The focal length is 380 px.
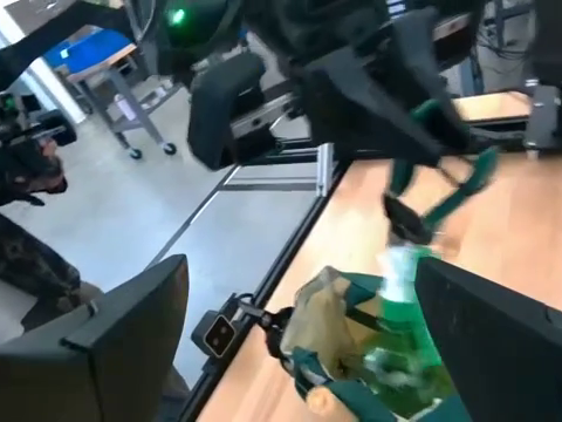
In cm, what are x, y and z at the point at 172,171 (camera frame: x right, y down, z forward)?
(-96.2, -34.9, 335.6)

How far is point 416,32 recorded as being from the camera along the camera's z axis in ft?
0.672

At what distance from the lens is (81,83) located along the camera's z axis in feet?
11.460

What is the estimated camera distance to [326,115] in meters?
0.218

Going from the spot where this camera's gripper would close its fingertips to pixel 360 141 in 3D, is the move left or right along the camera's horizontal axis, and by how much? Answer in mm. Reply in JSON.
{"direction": "right", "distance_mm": 37}

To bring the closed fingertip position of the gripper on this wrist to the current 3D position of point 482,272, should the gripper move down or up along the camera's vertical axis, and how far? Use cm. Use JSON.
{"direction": "down", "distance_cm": 5.5}

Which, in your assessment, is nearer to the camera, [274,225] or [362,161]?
[362,161]

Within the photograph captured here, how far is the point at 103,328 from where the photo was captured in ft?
0.208

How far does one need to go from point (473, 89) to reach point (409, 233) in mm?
1754

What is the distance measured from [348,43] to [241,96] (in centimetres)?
6.9

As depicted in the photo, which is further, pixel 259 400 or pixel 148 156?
pixel 148 156

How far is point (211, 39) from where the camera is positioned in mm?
250

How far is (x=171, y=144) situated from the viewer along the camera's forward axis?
372.2cm

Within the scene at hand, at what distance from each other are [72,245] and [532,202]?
323.5 cm

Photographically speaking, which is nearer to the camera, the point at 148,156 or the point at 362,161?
the point at 362,161

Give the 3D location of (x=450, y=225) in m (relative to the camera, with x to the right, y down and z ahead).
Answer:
(0.231, 0.020, 0.524)

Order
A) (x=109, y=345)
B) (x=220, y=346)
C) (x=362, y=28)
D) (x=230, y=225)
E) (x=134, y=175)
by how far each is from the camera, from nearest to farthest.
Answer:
(x=109, y=345) < (x=362, y=28) < (x=220, y=346) < (x=230, y=225) < (x=134, y=175)

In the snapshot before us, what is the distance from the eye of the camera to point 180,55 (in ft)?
0.819

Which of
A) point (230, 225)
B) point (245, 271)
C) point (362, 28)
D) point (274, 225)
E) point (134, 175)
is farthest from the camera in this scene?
point (134, 175)

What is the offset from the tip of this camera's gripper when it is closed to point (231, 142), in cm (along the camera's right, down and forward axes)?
(-3.6, -5.7, 10.6)

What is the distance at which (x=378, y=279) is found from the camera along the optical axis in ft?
1.134

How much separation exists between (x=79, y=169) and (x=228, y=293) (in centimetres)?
335.6

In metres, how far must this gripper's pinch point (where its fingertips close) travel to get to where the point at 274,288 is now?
0.477

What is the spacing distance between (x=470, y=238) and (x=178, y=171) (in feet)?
10.037

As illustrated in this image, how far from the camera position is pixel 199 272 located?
82.07 inches

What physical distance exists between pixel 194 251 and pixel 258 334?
180.6 centimetres

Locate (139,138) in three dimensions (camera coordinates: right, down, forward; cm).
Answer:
(-158.4, -80.9, 422.1)
